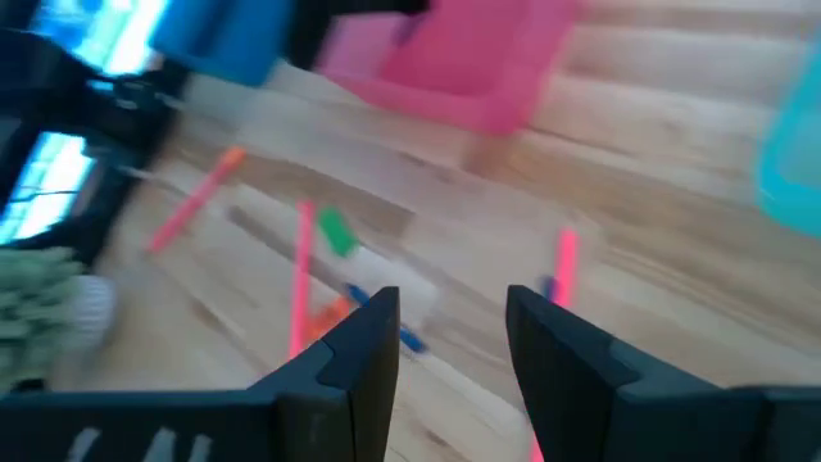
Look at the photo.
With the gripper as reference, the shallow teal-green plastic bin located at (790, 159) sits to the right.
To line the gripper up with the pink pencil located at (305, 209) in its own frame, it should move 11.9cm to the left and 6.7cm down.
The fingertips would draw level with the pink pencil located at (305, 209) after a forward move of 29.2cm.
